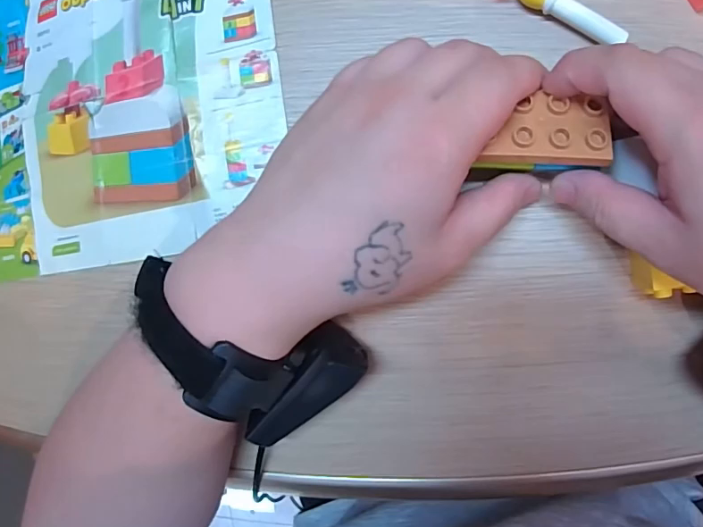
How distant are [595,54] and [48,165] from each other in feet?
1.016

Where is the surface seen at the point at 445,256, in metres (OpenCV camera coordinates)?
(0.036, -0.002, 0.210)

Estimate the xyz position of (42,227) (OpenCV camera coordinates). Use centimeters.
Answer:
(-19.7, -1.8, 30.9)

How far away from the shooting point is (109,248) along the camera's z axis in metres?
0.300

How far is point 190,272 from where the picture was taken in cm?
21.5

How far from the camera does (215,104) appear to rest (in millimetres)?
281

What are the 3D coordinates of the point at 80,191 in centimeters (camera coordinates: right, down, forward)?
(-16.5, -4.0, 30.2)

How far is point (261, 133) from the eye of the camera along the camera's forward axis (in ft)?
0.918

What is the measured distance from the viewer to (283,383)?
0.243 m

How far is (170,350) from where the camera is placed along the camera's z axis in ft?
0.698

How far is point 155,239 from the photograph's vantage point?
295 mm

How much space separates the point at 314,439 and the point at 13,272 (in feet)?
0.730

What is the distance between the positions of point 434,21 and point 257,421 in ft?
0.717

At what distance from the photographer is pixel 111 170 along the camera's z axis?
297 millimetres

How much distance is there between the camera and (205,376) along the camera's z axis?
0.208m
